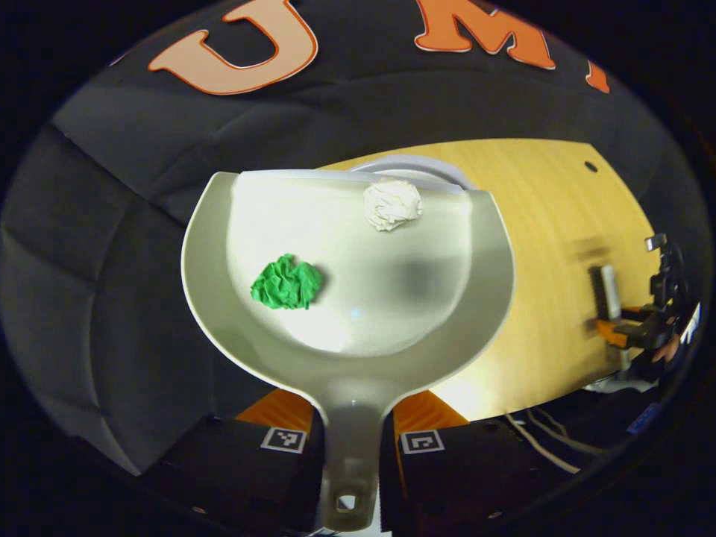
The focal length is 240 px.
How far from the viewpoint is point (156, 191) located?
0.934 feet

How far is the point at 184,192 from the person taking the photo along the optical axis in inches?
12.49

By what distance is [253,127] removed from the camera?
25.5cm

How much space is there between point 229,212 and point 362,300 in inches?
4.74

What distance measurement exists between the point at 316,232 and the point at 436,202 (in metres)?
0.093

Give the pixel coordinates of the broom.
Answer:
(605, 291)

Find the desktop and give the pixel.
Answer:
[545,245]

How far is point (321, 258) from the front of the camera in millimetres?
156

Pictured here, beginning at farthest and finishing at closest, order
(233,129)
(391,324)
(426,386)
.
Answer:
1. (233,129)
2. (391,324)
3. (426,386)

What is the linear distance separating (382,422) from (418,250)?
0.407ft

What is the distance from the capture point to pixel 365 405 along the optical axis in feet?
0.308

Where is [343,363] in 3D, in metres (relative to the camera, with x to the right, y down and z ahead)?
(-0.008, 0.063, 0.130)

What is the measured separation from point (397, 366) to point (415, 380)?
1.9 cm

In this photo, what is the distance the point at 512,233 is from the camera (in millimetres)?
404

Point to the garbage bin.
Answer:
(419, 165)

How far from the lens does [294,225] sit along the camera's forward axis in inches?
6.23

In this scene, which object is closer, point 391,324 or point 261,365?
point 261,365

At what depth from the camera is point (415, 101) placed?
254 mm

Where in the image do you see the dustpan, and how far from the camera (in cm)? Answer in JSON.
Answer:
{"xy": [347, 297], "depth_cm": 15.2}

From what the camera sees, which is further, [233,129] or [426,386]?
[233,129]

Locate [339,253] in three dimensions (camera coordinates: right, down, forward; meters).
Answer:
(-0.012, -0.011, 0.158)
